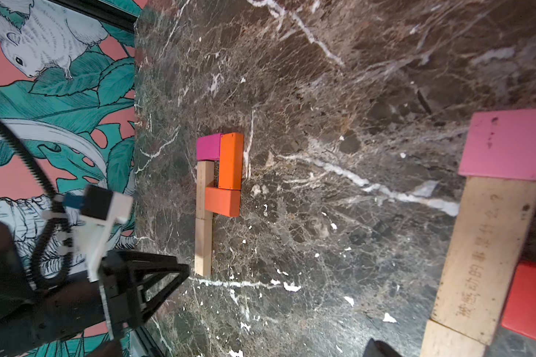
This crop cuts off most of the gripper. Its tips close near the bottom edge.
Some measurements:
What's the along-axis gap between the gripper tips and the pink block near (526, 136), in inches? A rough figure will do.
~2 inches

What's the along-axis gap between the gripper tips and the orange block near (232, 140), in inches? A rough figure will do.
~9 inches

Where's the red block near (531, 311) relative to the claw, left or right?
Right

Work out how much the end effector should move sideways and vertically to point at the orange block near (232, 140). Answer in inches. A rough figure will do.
Left by 0 inches / up by 1 inch

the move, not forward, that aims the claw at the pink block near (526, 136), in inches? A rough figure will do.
Right by 5 inches / up by 3 inches

